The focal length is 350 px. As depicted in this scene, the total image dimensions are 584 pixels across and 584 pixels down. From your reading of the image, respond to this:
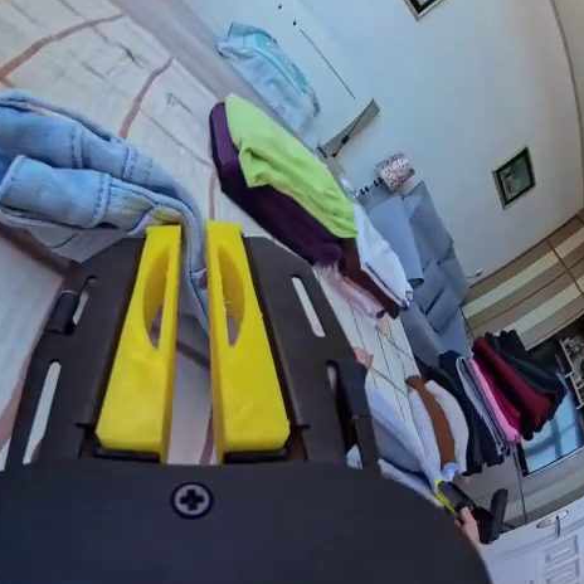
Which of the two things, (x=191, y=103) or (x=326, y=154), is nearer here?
(x=191, y=103)

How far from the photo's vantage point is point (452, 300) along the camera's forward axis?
4.39 metres

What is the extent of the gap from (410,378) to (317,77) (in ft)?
7.70

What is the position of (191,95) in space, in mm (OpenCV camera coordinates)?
(-269, -577, 892)

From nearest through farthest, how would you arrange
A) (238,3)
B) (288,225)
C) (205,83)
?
(288,225) → (205,83) → (238,3)

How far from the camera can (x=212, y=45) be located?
64.27 inches

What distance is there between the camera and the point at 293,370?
8.2 centimetres

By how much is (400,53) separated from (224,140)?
259.2 cm

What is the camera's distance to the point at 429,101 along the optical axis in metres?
2.88

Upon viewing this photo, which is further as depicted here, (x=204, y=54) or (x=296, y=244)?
(x=204, y=54)

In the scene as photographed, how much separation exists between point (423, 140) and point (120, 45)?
3.17 m

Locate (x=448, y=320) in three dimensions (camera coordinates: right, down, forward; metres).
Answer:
(2.055, 0.409, 4.529)

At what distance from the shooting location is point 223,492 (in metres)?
0.05

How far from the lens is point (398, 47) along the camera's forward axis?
2465 millimetres

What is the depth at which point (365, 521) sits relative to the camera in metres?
0.06

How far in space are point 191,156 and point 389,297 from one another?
2.591ft

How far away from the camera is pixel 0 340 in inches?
8.75
